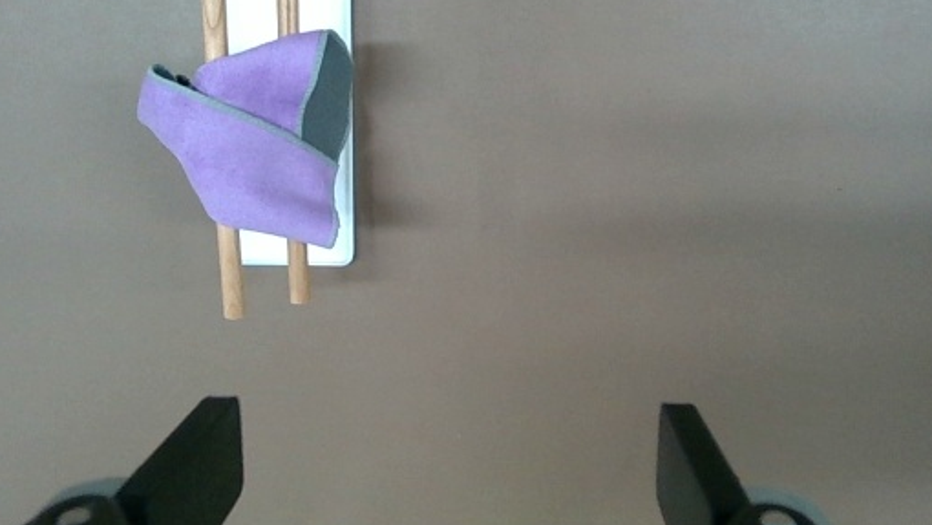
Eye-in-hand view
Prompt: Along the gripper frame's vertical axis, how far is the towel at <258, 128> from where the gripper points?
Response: up by 6.5 centimetres

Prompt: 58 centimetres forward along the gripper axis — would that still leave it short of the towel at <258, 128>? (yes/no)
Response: no

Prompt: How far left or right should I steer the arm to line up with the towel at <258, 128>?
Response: left by 14.8 centimetres

